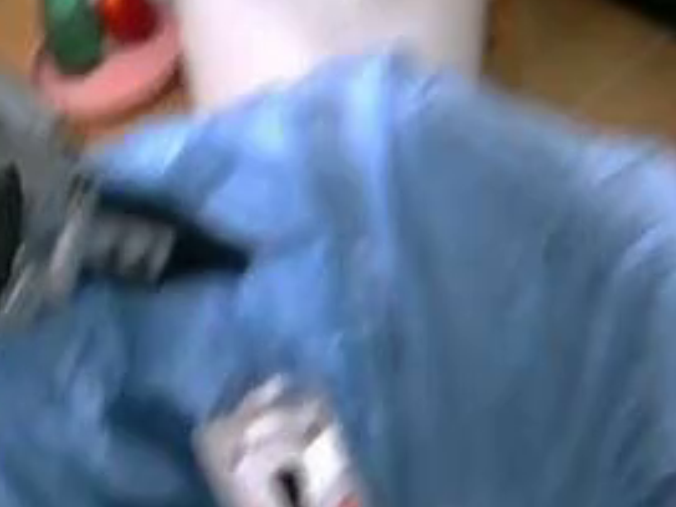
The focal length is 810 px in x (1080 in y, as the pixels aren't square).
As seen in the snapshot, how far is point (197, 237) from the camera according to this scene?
0.248 meters

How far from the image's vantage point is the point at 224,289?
26.2 centimetres

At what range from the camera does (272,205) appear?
0.823ft

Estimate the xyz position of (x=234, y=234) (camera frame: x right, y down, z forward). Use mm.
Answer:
(-33, -5, 254)

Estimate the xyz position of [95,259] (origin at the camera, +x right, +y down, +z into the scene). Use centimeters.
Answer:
(-7.3, 0.1, 23.8)

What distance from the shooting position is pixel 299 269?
0.853 feet

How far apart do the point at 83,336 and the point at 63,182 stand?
1.74 inches

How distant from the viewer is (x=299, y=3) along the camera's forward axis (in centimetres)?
71.1

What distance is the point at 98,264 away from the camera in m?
0.239

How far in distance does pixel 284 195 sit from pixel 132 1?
2.687 feet

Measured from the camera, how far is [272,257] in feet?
0.850

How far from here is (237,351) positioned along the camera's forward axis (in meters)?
0.268

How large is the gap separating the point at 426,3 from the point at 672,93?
0.341 m

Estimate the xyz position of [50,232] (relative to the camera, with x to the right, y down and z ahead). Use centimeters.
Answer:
(-8.3, -0.5, 22.7)

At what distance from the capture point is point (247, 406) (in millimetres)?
269
